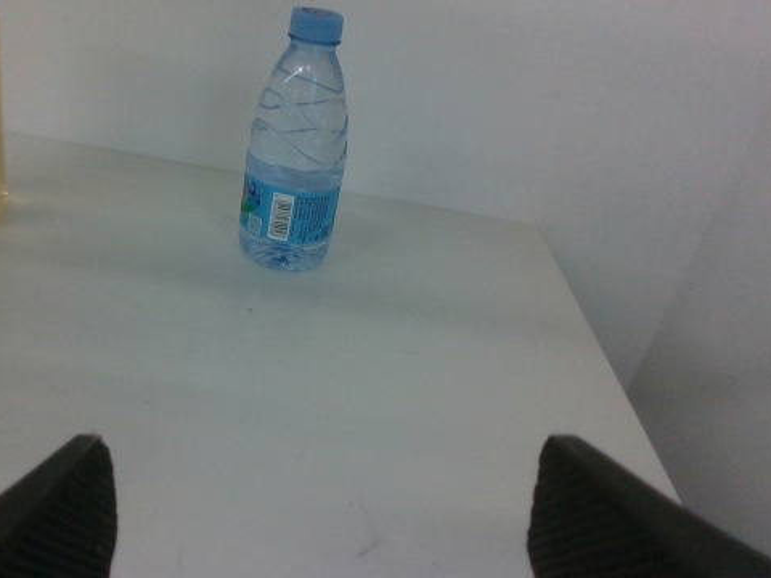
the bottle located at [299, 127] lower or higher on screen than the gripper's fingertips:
higher
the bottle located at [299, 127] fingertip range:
0.35m
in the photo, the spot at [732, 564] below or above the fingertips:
below
